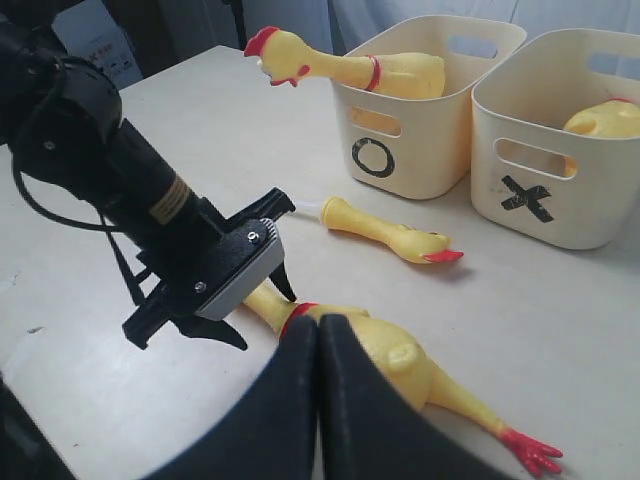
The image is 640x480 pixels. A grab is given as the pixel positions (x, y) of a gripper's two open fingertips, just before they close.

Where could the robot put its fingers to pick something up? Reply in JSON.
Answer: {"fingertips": [[384, 258], [468, 256]]}

